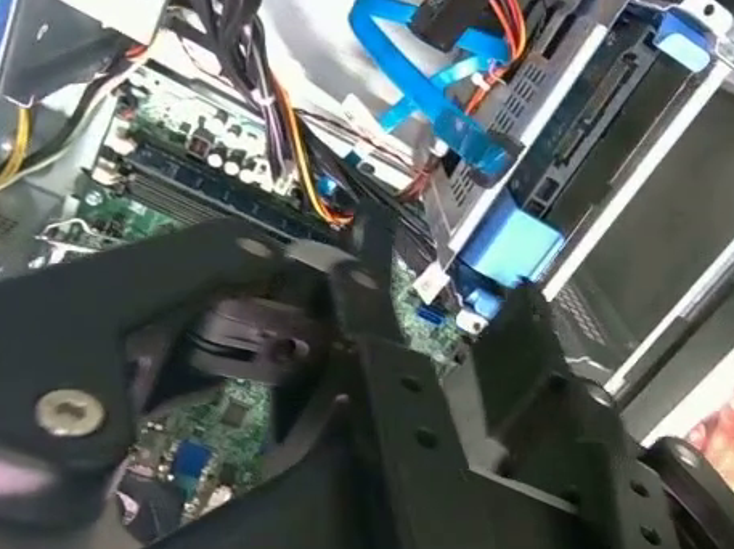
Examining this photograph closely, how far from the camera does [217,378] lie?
0.102 m

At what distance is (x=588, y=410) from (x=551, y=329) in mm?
26

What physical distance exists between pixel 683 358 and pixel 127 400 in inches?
8.29

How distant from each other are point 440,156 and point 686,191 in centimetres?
10.9

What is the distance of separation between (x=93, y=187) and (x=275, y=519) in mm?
330

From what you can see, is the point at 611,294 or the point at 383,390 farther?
the point at 611,294

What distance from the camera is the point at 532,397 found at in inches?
4.74

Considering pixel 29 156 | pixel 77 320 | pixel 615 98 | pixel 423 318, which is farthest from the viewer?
pixel 423 318

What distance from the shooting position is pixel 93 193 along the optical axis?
356 millimetres

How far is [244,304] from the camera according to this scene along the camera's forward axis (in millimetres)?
102

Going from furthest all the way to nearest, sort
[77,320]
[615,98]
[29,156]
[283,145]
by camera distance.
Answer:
[29,156]
[283,145]
[615,98]
[77,320]

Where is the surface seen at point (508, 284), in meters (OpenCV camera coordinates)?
(0.051, 0.004, 0.227)

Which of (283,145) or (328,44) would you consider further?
(328,44)

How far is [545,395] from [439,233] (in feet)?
0.475

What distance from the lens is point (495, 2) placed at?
0.777 feet

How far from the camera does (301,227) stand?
1.148 ft

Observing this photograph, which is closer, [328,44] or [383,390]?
[383,390]

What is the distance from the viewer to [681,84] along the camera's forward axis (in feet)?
0.660

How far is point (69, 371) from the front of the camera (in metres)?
0.069

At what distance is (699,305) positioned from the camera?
0.221 meters

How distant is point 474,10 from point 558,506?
0.131 meters

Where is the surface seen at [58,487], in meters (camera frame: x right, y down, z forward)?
(-0.029, 0.020, 0.061)

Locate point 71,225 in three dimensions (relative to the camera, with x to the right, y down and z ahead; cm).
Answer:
(-16.0, -2.6, 35.6)
